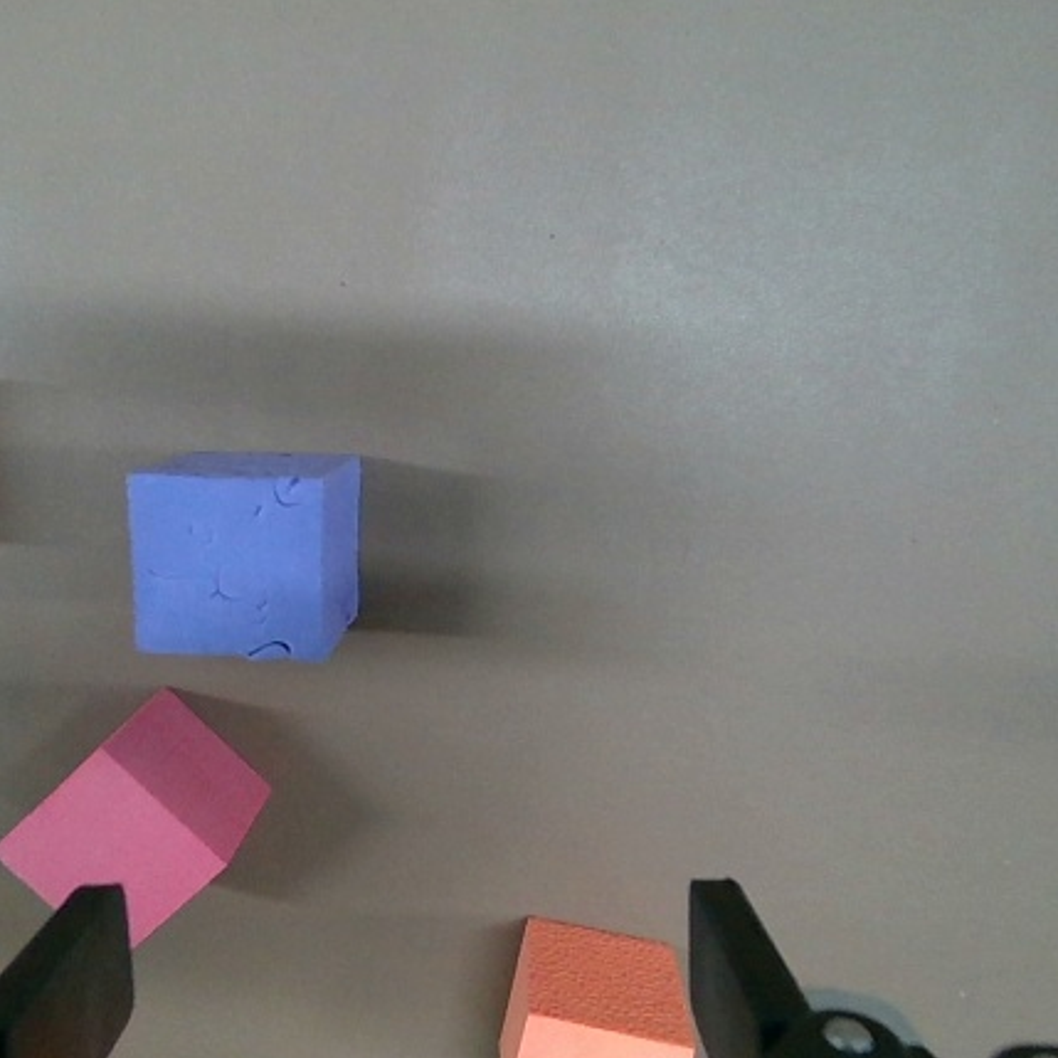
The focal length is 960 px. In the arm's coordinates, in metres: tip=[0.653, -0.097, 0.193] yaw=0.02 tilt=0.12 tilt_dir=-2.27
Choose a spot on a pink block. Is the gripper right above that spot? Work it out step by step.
Pink block: at (154, 815)
Where the gripper would land: (482, 598)
Gap right in the image ≈ -0.108 m
Gap up in the image ≈ -0.061 m
Image right, in the arm's axes = (cos(yaw), sin(yaw)) = (cos(0.02), sin(0.02)) = (1.000, 0.020)
Image up, in the arm's axes = (-sin(yaw), cos(yaw)) = (-0.020, 1.000)
Move = gap right × image right + gap up × image up = -0.108 × (1.000, 0.020) + (-0.061) × (-0.020, 1.000) = (-0.107, -0.063) m
New position = tip + move = (0.653, -0.097) + (-0.107, -0.063) = (0.546, -0.160) m
Length of the move = √((-0.107)² + (-0.063)²) = 0.124 m
Lined up (within 0.02 m)? 0.124 ≥ 0.02, so no
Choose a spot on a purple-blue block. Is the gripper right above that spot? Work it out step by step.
Purple-blue block: at (240, 538)
Where the gripper would land: (482, 598)
Gap right in the image ≈ -0.071 m
Gap up in the image ≈ 0.034 m
Image right, in the arm's axes = (cos(yaw), sin(yaw)) = (cos(0.02), sin(0.02)) = (1.000, 0.020)
Image up, in the arm's axes = (-sin(yaw), cos(yaw)) = (-0.020, 1.000)
Move = gap right × image right + gap up × image up = -0.071 × (1.000, 0.020) + 0.034 × (-0.020, 1.000) = (-0.072, 0.033) m
New position = tip + move = (0.653, -0.097) + (-0.072, 0.033) = (0.581, -0.064) m
Length of the move = √((-0.072)² + 0.033²) = 0.079 m
Lined up (within 0.02 m)? 0.079 ≥ 0.02, so no
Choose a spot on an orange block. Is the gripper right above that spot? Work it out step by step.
Orange block: at (598, 1037)
Where the gripper would land: (482, 598)
Gap right in the image ≈ 0.041 m
Gap up in the image ≈ -0.142 m
Image right, in the arm's axes = (cos(yaw), sin(yaw)) = (cos(0.02), sin(0.02)) = (1.000, 0.020)
Image up, in the arm's axes = (-sin(yaw), cos(yaw)) = (-0.020, 1.000)
Move = gap right × image right + gap up × image up = 0.041 × (1.000, 0.020) + (-0.142) × (-0.020, 1.000) = (0.044, -0.141) m
New position = tip + move = (0.653, -0.097) + (0.044, -0.141) = (0.697, -0.238) m
Length of the move = √(0.044² + (-0.141)²) = 0.148 m
Lined up (within 0.02 m)? 0.148 ≥ 0.02, so no
